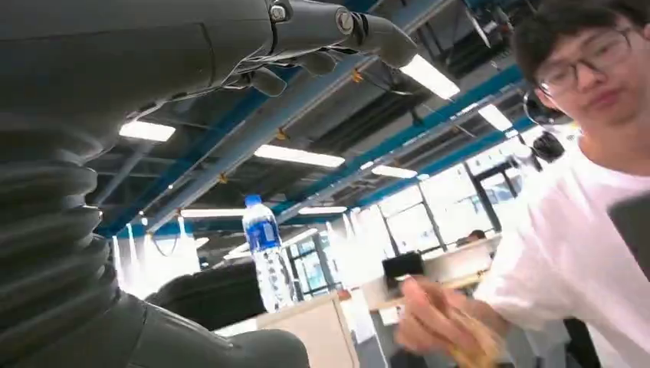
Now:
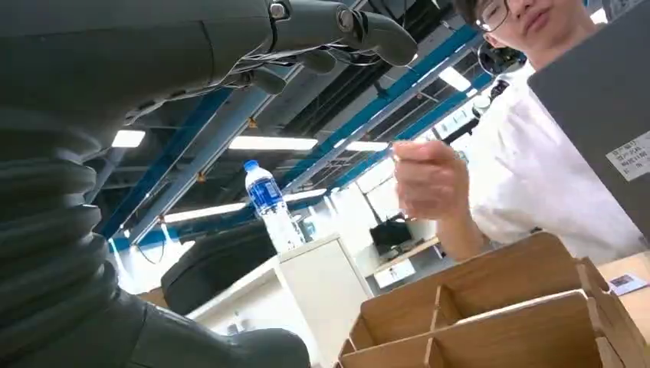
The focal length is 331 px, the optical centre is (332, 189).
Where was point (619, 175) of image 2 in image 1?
out of view
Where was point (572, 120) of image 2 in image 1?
out of view
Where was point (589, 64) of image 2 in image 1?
out of view
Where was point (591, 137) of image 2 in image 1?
out of view
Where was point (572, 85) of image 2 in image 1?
out of view
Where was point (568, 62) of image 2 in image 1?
out of view
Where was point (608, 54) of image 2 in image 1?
out of view
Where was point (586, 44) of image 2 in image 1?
out of view
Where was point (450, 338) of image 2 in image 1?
out of view
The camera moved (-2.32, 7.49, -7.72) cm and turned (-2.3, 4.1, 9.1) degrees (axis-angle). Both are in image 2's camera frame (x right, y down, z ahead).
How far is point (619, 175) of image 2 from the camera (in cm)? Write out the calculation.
In image 1: out of view, so can't triangulate
Depth ≈ 28.1 cm
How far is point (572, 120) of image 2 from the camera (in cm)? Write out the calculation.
In image 1: out of view, so can't triangulate
Depth ≈ 28.5 cm
